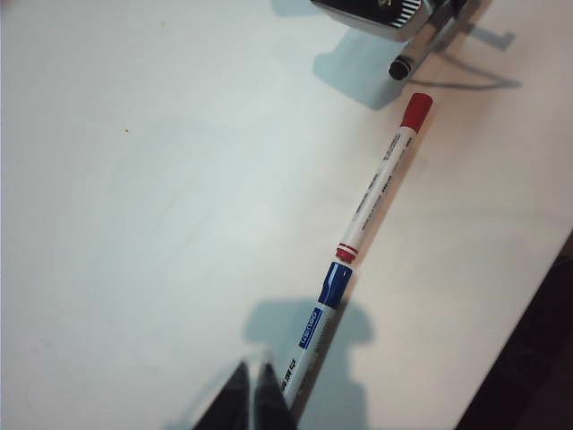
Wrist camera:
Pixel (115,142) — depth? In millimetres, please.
373
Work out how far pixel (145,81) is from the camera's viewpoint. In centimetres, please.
38.8
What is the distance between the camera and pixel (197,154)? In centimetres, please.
35.5
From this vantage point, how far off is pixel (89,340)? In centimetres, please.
32.2
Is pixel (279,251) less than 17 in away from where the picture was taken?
yes
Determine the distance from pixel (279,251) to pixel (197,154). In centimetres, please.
11.6
